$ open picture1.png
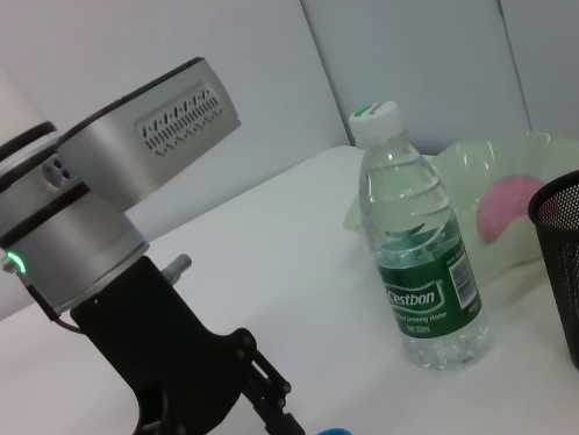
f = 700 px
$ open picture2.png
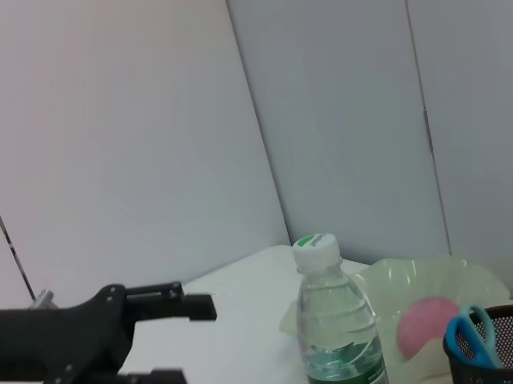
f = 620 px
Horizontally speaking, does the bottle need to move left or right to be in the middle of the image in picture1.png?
left

